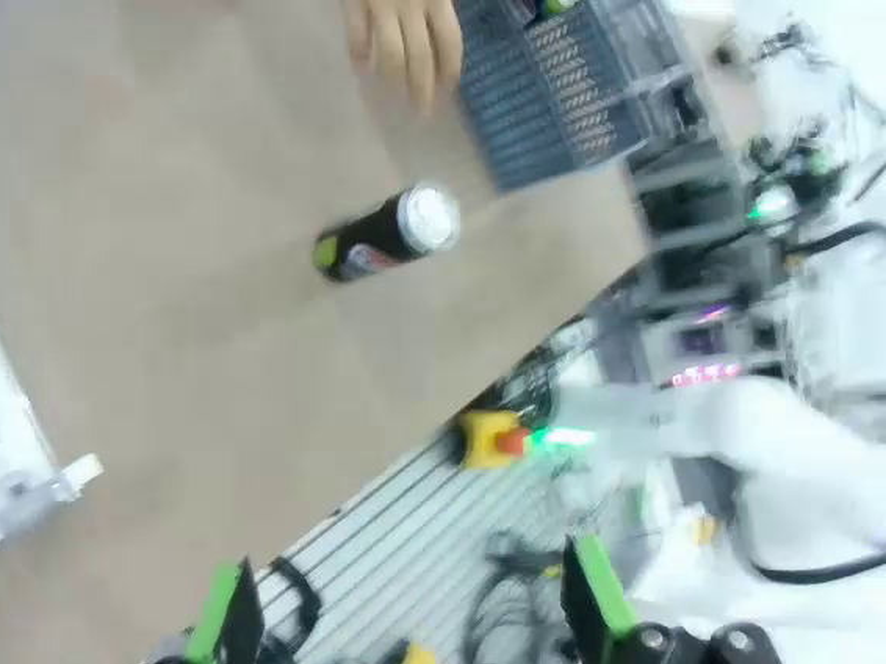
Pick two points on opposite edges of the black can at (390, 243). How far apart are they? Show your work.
Actual span: about 4.9 cm
Opposite edges: (375, 210), (400, 264)
Span in pixels = sqrt((400 - 375)^2 + (264 - 210)^2) = 60 px
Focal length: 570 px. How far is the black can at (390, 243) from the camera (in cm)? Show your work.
Depth = focal length * actual span / span in pixels = 570 * 4.9 / 60 = 46.5 cm
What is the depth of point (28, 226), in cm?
36.3
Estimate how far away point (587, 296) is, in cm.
79.6
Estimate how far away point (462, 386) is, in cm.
63.3
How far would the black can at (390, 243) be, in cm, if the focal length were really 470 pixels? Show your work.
Depth = focal length * actual span / span in pixels = 470 * 4.9 / 60 = 38.4 cm
